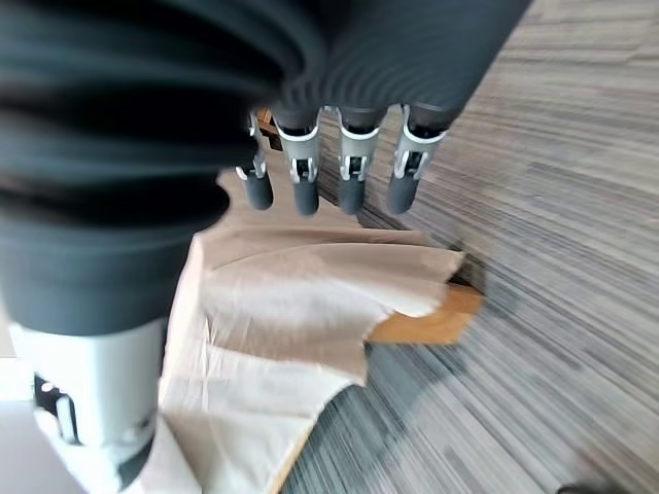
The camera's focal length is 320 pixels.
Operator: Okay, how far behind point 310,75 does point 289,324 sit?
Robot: ~40.1 cm
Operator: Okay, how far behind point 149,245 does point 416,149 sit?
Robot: ~5.5 cm
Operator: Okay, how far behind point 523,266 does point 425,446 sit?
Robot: ~11.1 cm
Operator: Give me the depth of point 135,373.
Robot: ~9.9 cm
